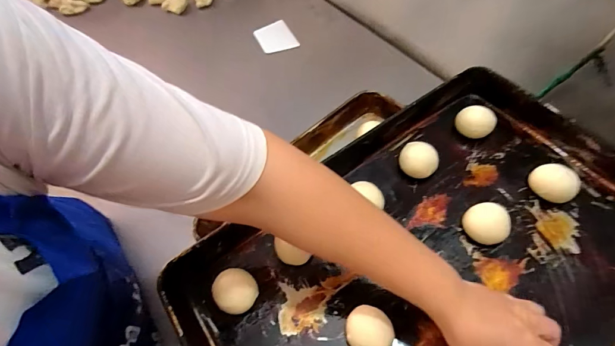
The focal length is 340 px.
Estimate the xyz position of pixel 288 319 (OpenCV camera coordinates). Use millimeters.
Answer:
(-23, 183, 428)

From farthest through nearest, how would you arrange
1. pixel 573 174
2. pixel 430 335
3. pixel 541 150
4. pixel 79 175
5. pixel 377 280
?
pixel 541 150
pixel 573 174
pixel 430 335
pixel 377 280
pixel 79 175

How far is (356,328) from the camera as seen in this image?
0.389 metres

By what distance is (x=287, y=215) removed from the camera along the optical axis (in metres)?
0.298

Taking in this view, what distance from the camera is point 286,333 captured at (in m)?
0.421

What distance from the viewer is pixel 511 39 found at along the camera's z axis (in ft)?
2.239

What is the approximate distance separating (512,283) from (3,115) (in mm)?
519

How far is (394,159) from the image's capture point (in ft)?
1.778

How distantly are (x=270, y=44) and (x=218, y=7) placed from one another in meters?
0.336

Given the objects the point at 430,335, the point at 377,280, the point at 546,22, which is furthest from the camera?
the point at 546,22

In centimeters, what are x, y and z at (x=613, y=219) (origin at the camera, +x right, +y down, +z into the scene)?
(41.6, 6.3, 46.6)

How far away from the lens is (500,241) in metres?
0.455

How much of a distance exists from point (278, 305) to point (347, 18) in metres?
0.840

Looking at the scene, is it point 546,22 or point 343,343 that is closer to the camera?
point 343,343

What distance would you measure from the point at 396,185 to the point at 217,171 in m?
0.332

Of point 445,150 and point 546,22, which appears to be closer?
point 445,150

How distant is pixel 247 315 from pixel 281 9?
940mm

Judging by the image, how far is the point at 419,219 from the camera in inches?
19.08

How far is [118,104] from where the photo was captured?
0.713ft

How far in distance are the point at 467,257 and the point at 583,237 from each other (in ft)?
0.512

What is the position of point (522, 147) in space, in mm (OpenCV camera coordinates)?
(335, -40, 534)

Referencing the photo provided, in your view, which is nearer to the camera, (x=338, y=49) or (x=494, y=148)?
(x=494, y=148)

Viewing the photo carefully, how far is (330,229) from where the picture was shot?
0.298m
